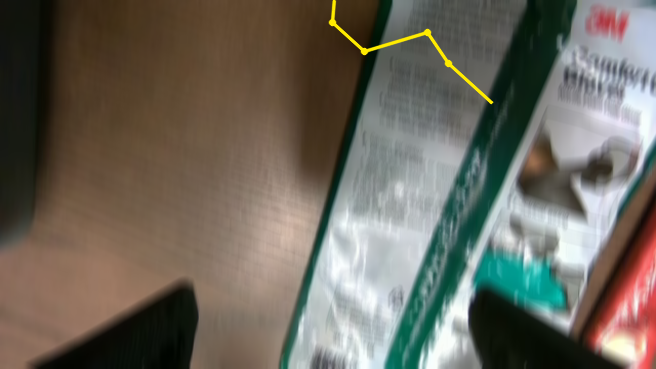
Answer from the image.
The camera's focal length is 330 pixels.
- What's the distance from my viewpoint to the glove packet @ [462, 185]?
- 14.9 centimeters
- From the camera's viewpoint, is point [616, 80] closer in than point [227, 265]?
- Yes
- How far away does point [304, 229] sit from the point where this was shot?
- 17.3 centimeters
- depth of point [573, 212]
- 14.4 centimeters
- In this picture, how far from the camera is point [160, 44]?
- 15.9 centimeters
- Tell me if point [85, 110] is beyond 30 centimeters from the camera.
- No
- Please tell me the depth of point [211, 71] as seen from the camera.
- 15.9 centimeters
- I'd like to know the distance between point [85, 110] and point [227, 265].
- 10.9 centimeters
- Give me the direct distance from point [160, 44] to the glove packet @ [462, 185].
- 15.7 centimeters
